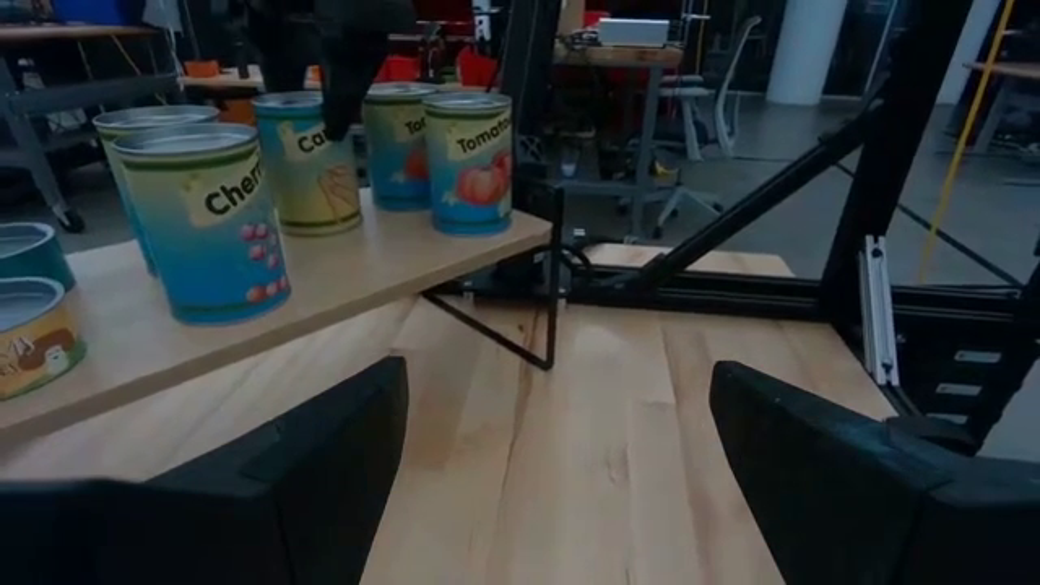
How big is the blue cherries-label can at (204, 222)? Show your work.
Real size ≈ 11.2 cm
Opposite edges: (182, 126), (228, 322)
Size in pixels = √((228 - 182)² + (322 - 126)²) = 201 px
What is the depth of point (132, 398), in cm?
25.5
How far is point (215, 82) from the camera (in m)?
2.926
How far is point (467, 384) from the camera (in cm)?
48.7
